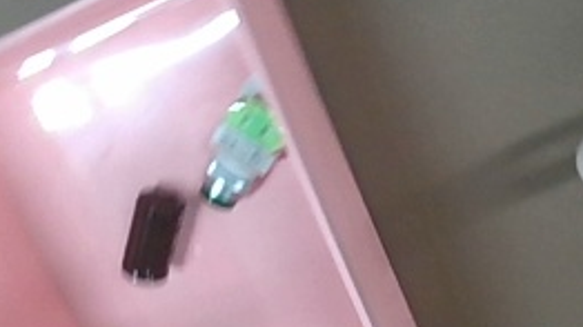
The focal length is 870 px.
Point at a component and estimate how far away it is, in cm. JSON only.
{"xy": [236, 147], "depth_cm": 47.7}
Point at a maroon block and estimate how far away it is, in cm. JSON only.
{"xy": [152, 234], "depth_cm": 52.0}
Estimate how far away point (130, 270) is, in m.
0.529
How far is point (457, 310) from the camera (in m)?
0.520
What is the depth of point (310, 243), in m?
0.524
